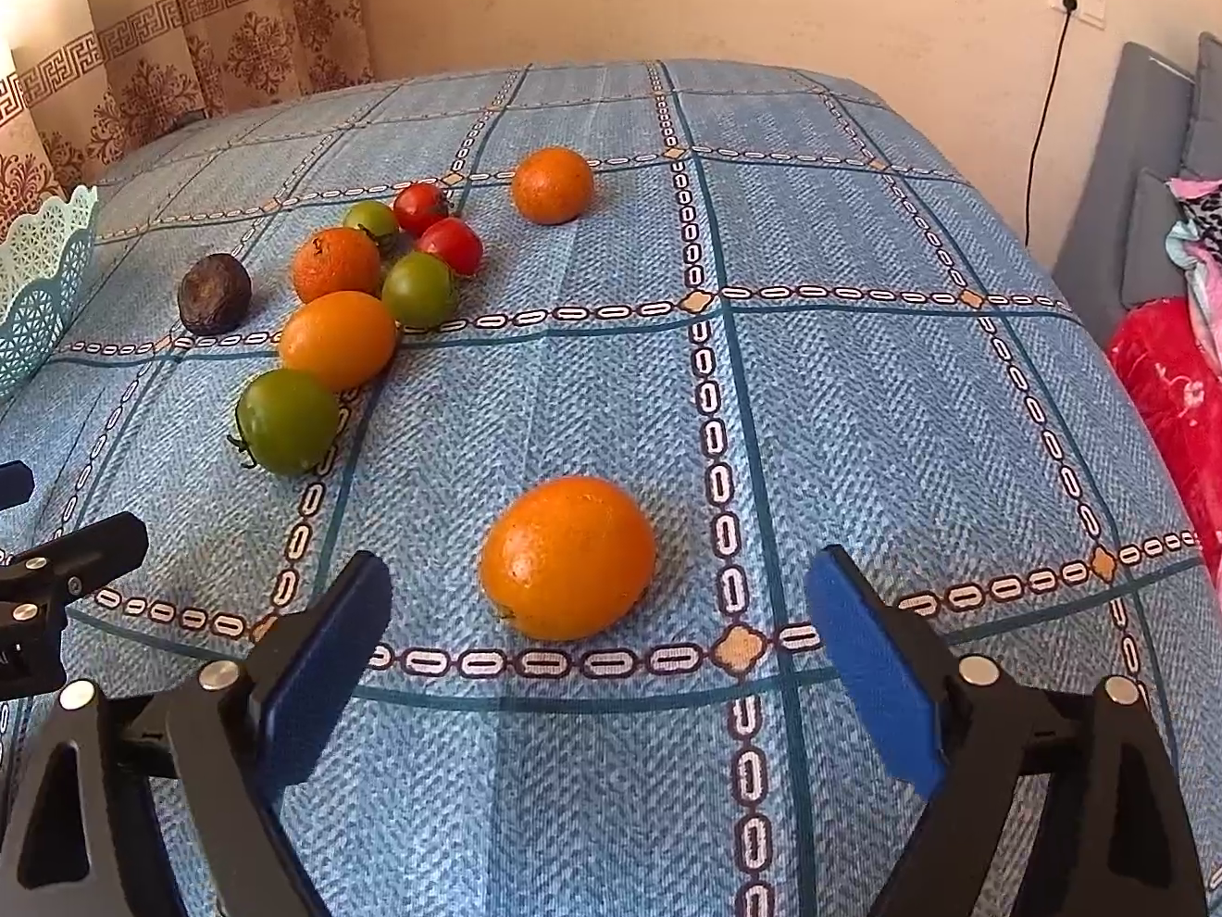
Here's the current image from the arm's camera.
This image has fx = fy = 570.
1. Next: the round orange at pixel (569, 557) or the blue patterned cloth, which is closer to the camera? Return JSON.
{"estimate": "round orange"}
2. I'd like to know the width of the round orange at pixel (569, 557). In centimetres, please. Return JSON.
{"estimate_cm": 3.9}
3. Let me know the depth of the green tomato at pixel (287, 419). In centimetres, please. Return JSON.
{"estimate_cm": 15.5}
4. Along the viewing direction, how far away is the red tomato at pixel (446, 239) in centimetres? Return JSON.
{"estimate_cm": 22.2}
